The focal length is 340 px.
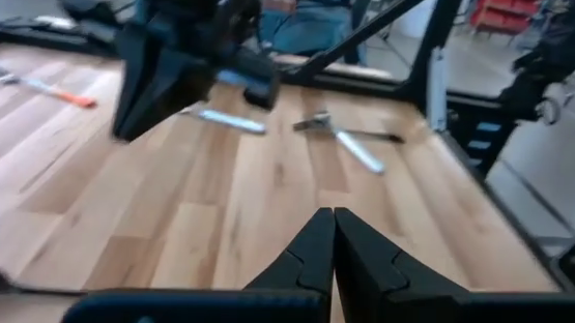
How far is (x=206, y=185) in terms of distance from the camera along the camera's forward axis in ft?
1.155

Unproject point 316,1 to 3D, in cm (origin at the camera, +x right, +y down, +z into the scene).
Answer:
(14.7, -80.5, 168.6)

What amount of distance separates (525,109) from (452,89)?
0.151 m

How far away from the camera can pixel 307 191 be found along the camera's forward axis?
1.213ft

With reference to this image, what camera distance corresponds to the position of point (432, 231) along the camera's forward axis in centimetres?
34.3

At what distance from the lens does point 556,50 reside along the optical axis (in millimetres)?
585

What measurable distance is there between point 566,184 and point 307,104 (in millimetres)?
2632

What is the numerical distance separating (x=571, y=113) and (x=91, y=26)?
4630mm

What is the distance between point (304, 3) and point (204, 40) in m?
1.584

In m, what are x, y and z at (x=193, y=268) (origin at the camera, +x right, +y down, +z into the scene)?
(-0.074, 0.084, 0.266)

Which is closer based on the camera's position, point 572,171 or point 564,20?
point 564,20

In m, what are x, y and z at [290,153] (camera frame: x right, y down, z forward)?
(0.004, -0.010, 0.429)

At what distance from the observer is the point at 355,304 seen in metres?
0.076

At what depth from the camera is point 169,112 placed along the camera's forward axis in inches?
11.09

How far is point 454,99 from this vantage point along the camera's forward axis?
649 millimetres

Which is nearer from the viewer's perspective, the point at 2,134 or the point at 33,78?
the point at 2,134

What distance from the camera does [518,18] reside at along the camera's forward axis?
490.3 centimetres

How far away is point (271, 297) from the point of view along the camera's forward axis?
1.37 inches

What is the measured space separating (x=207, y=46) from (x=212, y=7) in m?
0.029

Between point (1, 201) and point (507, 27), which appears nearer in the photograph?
point (1, 201)

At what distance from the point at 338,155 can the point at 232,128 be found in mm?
147

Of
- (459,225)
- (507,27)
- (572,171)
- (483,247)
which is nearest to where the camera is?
(483,247)

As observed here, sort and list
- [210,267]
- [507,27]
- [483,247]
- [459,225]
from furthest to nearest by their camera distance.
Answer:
1. [507,27]
2. [459,225]
3. [483,247]
4. [210,267]
